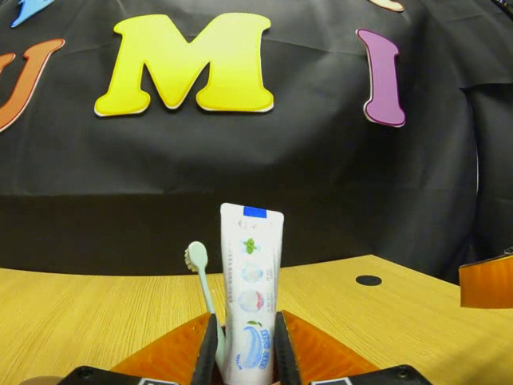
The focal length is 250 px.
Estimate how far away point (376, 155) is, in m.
0.51
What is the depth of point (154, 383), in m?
0.06
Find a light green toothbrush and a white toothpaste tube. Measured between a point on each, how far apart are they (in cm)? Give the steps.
Light green toothbrush: at (198, 263), depth: about 18.2 cm
White toothpaste tube: at (250, 272), depth: about 12.4 cm
Difference in the image plane: about 3.9 cm
Depth difference = 18.2 - 12.4 = 5.8 cm
Straight-line distance = sqrt(difference in the image plane^2 + depth difference^2) = sqrt(3.9^2 + 5.8^2) = 7.0 cm
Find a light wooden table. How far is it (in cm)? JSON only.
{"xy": [61, 312], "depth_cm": 25.0}
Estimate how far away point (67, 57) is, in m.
0.33
